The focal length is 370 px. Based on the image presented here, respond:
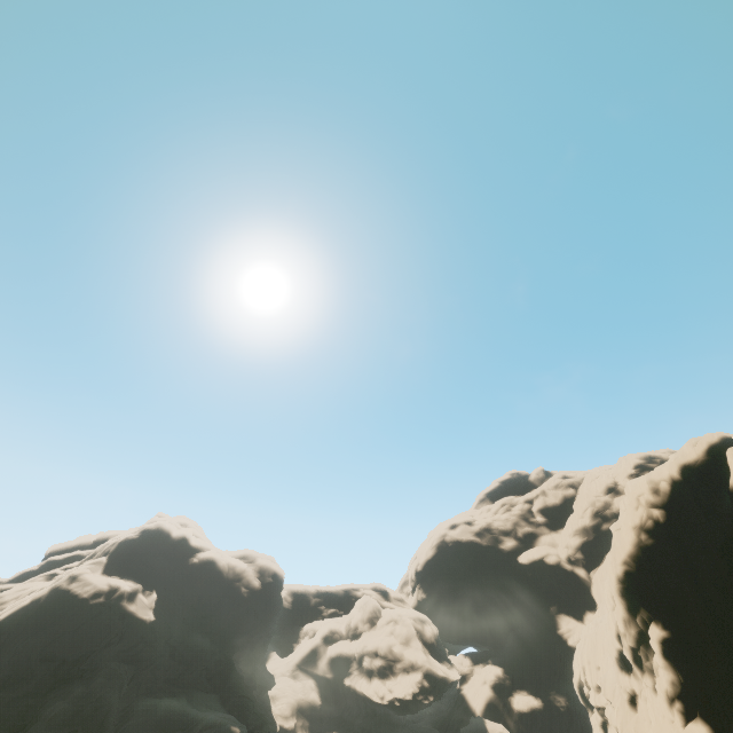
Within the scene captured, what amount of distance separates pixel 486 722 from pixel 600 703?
127 ft

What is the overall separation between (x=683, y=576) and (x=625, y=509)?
6.45 m

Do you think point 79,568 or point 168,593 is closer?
point 79,568

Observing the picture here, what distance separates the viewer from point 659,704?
88.1 ft

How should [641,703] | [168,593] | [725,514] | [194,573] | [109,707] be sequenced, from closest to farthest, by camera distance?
1. [725,514]
2. [641,703]
3. [109,707]
4. [168,593]
5. [194,573]

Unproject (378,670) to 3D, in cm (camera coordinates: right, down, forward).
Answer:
(242, 6114, 7369)

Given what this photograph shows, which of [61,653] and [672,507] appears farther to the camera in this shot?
[61,653]

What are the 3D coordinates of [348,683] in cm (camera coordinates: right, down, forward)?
(-362, 6464, 7481)

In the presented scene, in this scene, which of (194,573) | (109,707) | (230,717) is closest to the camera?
(109,707)

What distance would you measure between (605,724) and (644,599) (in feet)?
85.3

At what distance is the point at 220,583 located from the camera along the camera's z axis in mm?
68000

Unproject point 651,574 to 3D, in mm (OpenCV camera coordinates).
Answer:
(21877, 15979, 28172)

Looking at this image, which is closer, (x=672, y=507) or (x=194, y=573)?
(x=672, y=507)

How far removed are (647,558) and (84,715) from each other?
5919 cm

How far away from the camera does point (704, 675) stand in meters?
24.6

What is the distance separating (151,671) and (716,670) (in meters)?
63.2

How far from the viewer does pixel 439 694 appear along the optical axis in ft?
216

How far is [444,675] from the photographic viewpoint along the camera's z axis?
68.2 m

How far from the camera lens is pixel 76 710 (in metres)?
40.4

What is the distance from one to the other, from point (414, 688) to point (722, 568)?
61153 mm

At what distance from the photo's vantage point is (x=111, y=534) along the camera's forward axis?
73.1m

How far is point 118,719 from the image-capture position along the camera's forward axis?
147 ft

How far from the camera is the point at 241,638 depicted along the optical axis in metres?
62.3
